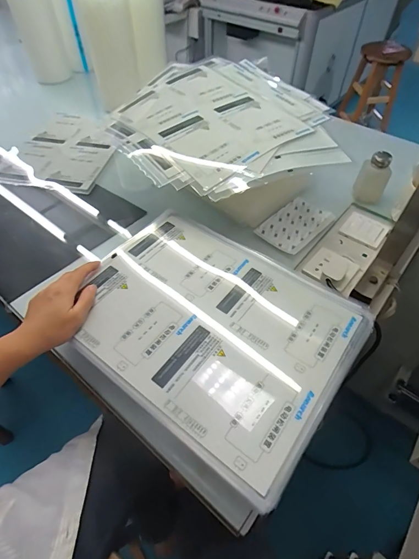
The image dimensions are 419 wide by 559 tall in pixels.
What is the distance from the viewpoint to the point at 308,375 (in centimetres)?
41.5

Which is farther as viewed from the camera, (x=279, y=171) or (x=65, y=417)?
(x=65, y=417)

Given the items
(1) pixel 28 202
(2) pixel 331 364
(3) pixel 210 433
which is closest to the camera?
(3) pixel 210 433

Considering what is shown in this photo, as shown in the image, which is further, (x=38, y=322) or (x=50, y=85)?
(x=50, y=85)

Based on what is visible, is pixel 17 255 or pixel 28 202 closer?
pixel 17 255

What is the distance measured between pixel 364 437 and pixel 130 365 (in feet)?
3.394

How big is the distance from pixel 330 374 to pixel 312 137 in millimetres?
455

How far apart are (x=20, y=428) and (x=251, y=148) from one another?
50.57 inches

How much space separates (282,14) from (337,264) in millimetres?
2070

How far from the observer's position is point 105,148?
3.191ft

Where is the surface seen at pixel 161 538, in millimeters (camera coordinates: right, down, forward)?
(-106, 576, 734)

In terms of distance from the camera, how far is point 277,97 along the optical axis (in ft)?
2.426

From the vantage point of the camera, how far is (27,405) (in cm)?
124.3

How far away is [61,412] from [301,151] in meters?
1.250

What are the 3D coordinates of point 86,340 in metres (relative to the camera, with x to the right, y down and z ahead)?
(-0.166, 0.083, 0.447)

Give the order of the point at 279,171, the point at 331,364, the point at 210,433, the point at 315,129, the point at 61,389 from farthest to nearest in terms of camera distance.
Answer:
the point at 61,389, the point at 315,129, the point at 279,171, the point at 331,364, the point at 210,433

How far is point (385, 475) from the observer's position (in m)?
1.063

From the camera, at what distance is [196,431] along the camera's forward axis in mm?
374

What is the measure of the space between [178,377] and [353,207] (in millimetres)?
631

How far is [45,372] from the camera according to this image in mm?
1240

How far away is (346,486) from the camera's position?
3.621 ft

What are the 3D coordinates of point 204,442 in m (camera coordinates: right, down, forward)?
(-0.005, 0.181, 0.368)

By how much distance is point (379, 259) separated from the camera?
2.067 ft
